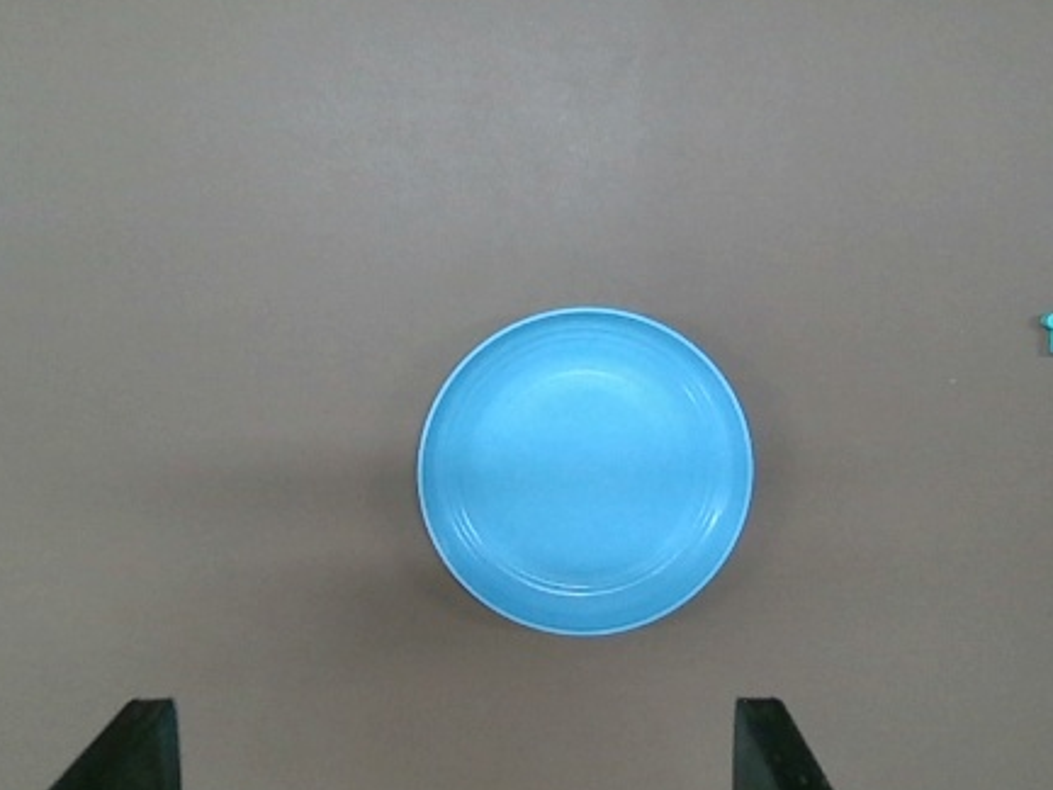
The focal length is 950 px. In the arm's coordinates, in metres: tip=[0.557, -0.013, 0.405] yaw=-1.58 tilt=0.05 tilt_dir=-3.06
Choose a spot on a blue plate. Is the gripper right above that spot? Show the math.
Blue plate: at (584, 448)
Spot straight below the gripper: (498, 377)
Gap right in the picture ≈ 0.050 m
Gap up in the picture ≈ -0.045 m
Picture right, in the arm's axes = (cos(yaw), sin(yaw)) = (cos(-1.58), sin(-1.58)) = (-0.009, -1.000)
Picture up, in the arm's axes = (-sin(yaw), cos(yaw)) = (1.000, -0.009)
Move = gap right * picture right + gap up * picture up = 0.050 * (-0.009, -1.000) + (-0.045) * (1.000, -0.009) = (-0.045, -0.050) m
New position = tip + move = (0.557, -0.013) + (-0.045, -0.050) = (0.512, -0.063) m
Length of the move = sqrt((-0.045)^2 + (-0.050)^2) = 0.067 m
Lined up (within 0.02 m)? 0.067 >= 0.02, so no
